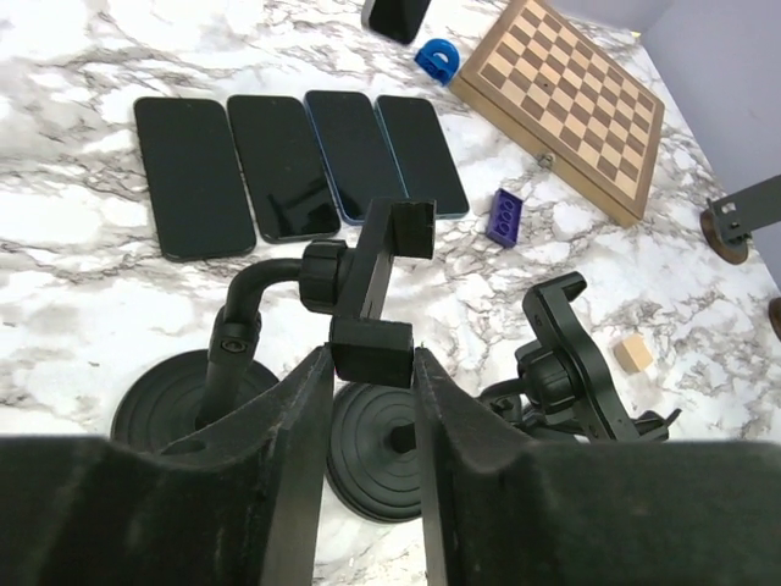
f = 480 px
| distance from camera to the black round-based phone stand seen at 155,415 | 29.6cm |
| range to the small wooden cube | 49.8cm |
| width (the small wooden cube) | 3.3cm |
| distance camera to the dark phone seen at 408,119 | 50.5cm |
